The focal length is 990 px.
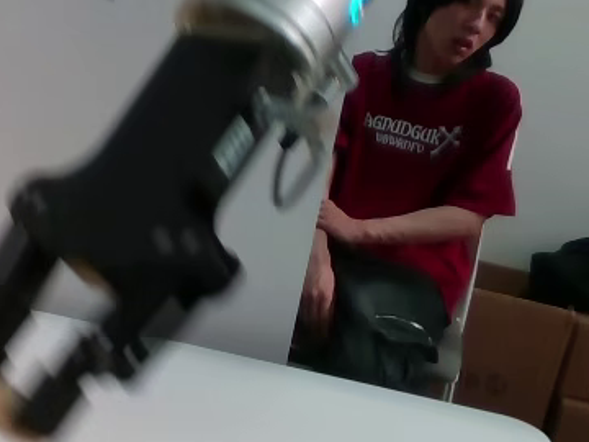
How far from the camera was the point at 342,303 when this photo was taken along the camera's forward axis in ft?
6.484

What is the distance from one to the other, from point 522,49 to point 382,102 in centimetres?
92.4

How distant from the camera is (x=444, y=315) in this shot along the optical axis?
2.043m

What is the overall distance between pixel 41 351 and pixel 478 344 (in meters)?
2.135

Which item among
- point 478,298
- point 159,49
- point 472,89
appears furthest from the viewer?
point 478,298

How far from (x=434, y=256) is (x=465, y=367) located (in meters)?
0.690

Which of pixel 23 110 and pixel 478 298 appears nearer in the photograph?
pixel 23 110

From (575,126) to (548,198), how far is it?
21.8cm

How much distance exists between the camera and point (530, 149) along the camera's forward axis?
2934 mm

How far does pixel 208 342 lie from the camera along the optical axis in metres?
0.805

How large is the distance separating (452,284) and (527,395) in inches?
29.47

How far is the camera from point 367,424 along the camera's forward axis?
27.67 inches

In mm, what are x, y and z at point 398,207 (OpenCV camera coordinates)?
(221, -30, 2156)

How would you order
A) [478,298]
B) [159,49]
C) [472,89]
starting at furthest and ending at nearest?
1. [478,298]
2. [472,89]
3. [159,49]

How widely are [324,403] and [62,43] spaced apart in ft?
1.095

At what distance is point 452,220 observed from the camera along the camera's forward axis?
2.093 metres

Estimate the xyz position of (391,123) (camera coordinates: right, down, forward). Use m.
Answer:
(0.201, -0.203, 2.095)

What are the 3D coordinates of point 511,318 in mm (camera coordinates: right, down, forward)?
(569, 257, 2704)

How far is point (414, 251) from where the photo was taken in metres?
2.131

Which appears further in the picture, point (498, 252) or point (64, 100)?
point (498, 252)

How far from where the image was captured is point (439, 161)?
2.100 metres

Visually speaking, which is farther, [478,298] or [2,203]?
[478,298]

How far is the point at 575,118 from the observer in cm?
291.7
